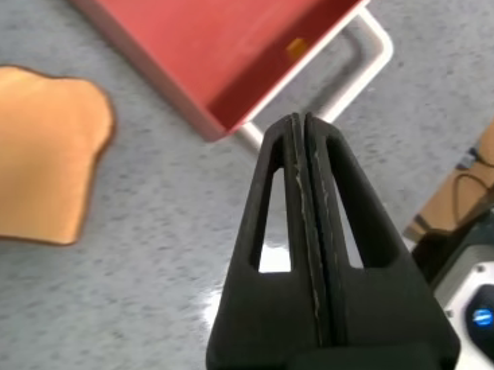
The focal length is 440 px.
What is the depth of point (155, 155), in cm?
33.4
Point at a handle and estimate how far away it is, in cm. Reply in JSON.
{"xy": [362, 45], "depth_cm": 40.2}
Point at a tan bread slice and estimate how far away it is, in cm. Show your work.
Pixel: (26, 172)
Edge pixels: (20, 238), (43, 74)
Span in the image = sqrt((43 - 20)^2 + (238 - 74)^2) = 166 px
Real span: about 11.0 cm
Distance = focal length * real span / span in the image = 440 * 11.0 / 166 = 29.2 cm
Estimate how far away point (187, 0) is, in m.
0.357
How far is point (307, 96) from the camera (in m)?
0.379
